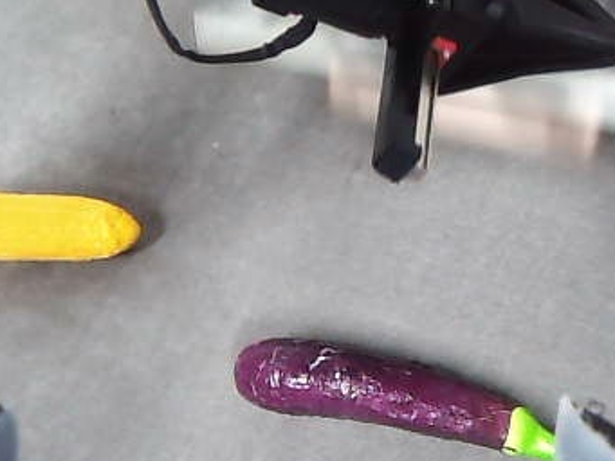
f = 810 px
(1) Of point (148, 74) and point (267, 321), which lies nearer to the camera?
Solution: point (267, 321)
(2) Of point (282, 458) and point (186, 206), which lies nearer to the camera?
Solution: point (282, 458)
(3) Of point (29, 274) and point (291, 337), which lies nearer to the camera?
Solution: point (291, 337)
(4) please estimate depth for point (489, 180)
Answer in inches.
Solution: 18.4in
